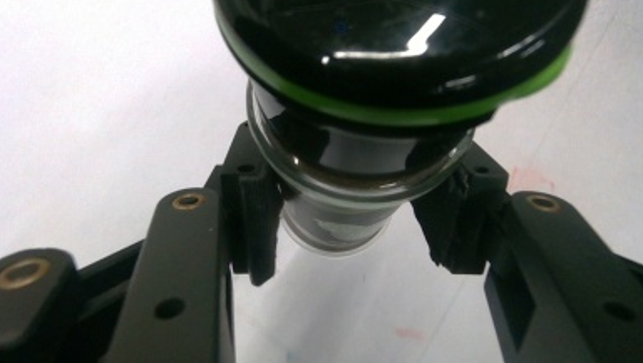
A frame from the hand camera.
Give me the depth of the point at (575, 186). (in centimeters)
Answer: Approx. 20.3 centimeters.
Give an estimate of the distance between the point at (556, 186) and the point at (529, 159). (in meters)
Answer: Approx. 0.020 meters.
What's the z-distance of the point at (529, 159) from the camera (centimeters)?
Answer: Approx. 20.7 centimeters.
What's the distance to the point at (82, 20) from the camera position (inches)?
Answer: Approx. 8.8 inches.
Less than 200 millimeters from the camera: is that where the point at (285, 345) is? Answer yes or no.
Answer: Yes.
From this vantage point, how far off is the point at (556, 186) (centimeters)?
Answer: Approx. 20.2 centimeters.
